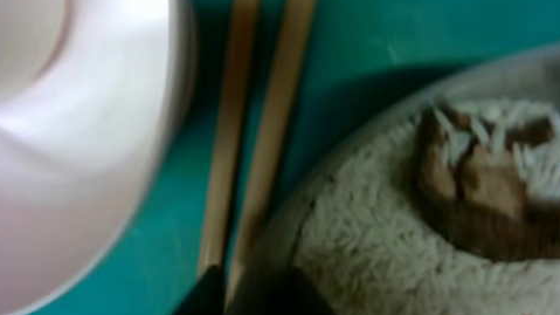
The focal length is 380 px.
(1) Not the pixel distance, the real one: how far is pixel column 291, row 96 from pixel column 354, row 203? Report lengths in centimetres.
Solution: 3.2 centimetres
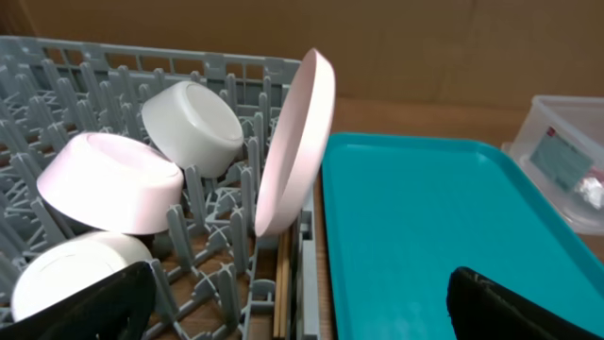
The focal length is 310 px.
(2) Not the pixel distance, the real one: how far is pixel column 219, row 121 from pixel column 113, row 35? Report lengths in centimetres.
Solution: 36.5 centimetres
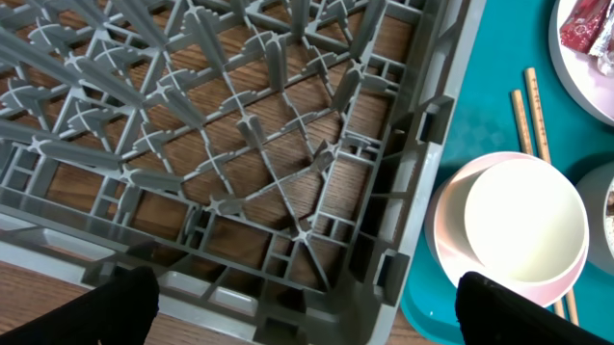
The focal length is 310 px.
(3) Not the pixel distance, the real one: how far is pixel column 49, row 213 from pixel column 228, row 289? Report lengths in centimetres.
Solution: 14.6 centimetres
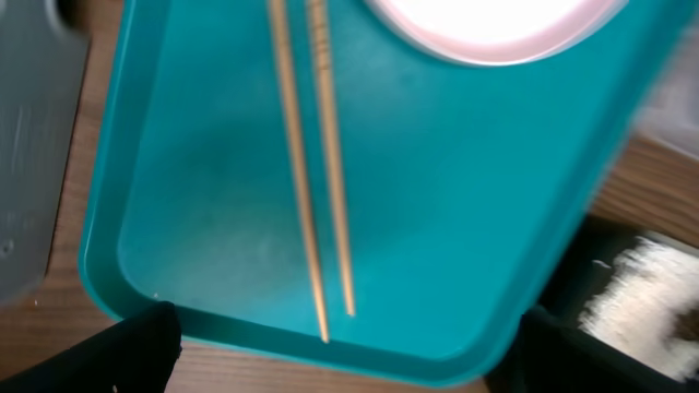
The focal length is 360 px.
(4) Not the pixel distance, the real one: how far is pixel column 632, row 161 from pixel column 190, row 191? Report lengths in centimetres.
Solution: 31.3 centimetres
